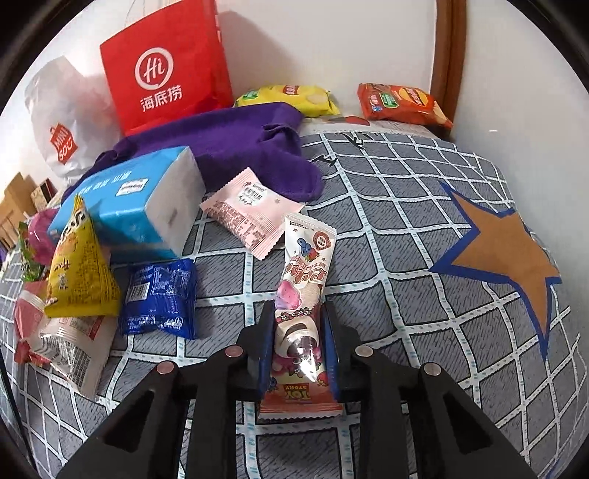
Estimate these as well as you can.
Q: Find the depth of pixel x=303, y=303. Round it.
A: 4 inches
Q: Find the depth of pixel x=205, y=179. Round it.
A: 8 inches
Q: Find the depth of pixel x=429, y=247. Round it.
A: 6 inches
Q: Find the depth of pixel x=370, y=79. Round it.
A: 15 inches
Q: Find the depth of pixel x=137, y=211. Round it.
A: 4 inches
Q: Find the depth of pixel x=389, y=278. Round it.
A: 5 inches
